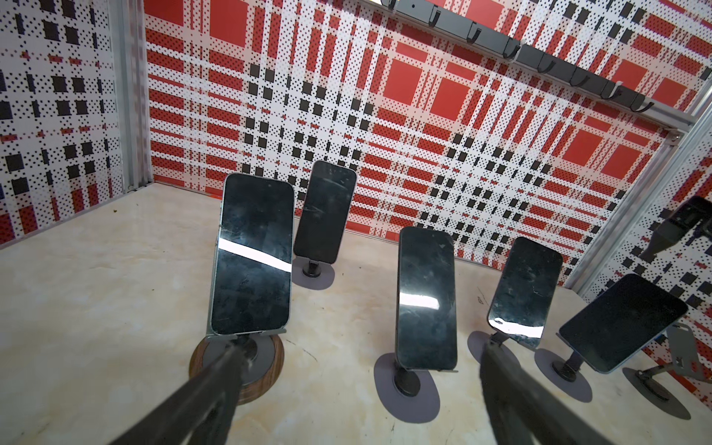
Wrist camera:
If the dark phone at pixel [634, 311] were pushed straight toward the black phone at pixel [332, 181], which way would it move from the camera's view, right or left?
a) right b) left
b) left
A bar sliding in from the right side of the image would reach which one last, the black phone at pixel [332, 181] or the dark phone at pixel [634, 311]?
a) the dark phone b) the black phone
b) the black phone
